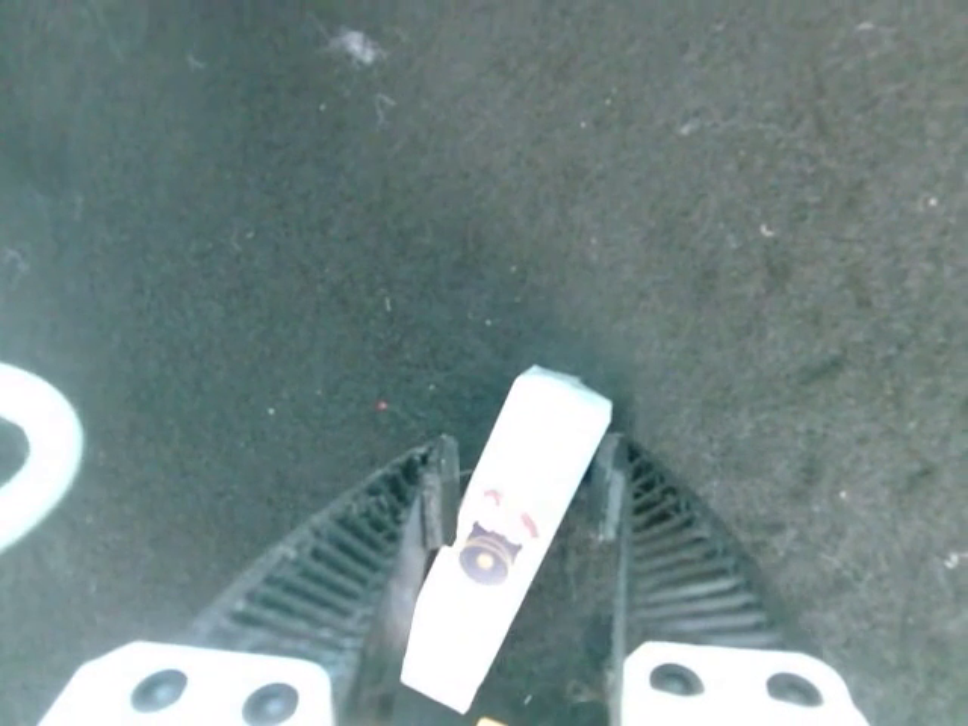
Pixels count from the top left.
<question>Please, the length of the white block in cm? Roughly is fine. Tell me briefly.</question>
<answer>A ruler laid along the white block would read about 7 cm.</answer>
<question>I'm wondering whether the white block is less wide than 0.71 cm. Write 1 for yes and 0 for no.</question>
<answer>0</answer>
<question>What's the camera's distance to the white block in cm? Roughly is fine. Tell me briefly.</question>
<answer>The depth of the white block is 12 cm.</answer>
